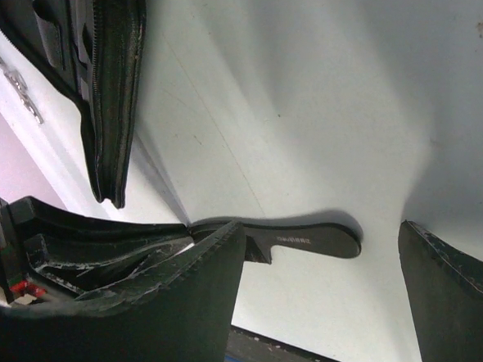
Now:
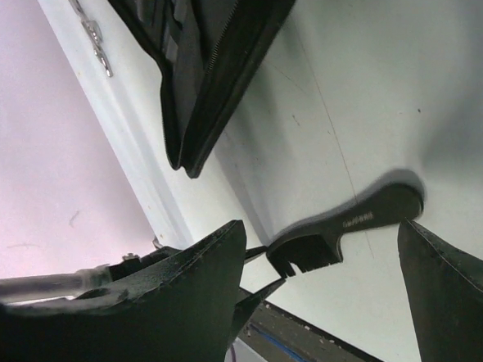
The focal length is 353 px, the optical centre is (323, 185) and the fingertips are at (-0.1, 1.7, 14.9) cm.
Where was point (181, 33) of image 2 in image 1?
[87, 73]
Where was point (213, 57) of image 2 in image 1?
[95, 92]
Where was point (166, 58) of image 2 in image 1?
[83, 99]
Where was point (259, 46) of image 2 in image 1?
[128, 77]
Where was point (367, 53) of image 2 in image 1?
[232, 73]
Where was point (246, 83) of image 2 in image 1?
[130, 116]
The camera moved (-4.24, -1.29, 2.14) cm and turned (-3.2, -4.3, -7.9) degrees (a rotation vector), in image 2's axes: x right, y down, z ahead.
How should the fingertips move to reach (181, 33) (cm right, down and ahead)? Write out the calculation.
In image 1: (87, 73)
Lens distortion: small
Corrected for the turn = (87, 73) rotated by (3.2, 4.3, 7.9) degrees = (137, 27)
Parallax in x = 137 - 181 = -44 px
Pixels from centre = 137 - 323 = -186 px
Depth = (focal length * move right - pixels from centre * move ahead) / parallax = (353 * (-4.24) - (-186) * 2.14) / (-44) = (-1496.72 - (-398.04)) / (-44) = -1098.68 / (-44) = 25.0 cm
Right of the camera = (x - centre x) * depth / focal length = (181 - 323) * 25.0 / 353 = -10.1 cm
Down from the camera = (y - centre y) * depth / focal length = (33 - 185) * 25.0 / 353 = -10.8 cm
Offset = (right, down, depth) - fingertips = (-10.1, -10.8, 25.0) - (-0.1, 1.7, 14.9) = (-10.0, -12.5, 10.1) cm
Would closing now pinch that exact spot? no
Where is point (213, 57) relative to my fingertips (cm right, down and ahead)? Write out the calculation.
In image 1: (95, 92)
Lens distortion: small
Corrected for the turn = (95, 92) rotated by (3.2, 4.3, 7.9) degrees = (143, 47)
Parallax in x = 143 - 213 = -70 px
Pixels from centre = 143 - 323 = -180 px
Depth = (focal length * move right - pixels from centre * move ahead) / parallax = (353 * (-4.24) - (-180) * 2.14) / (-70) = (-1496.72 - (-385.2)) / (-70) = -1111.52 / (-70) = 15.9 cm
Right of the camera = (x - centre x) * depth / focal length = (213 - 323) * 15.9 / 353 = -5.0 cm
Down from the camera = (y - centre y) * depth / focal length = (57 - 185) * 15.9 / 353 = -5.8 cm
Offset = (right, down, depth) - fingertips = (-5.0, -5.8, 15.9) - (-0.1, 1.7, 14.9) = (-4.9, -7.5, 1.0) cm
Would closing now pinch that exact spot? no
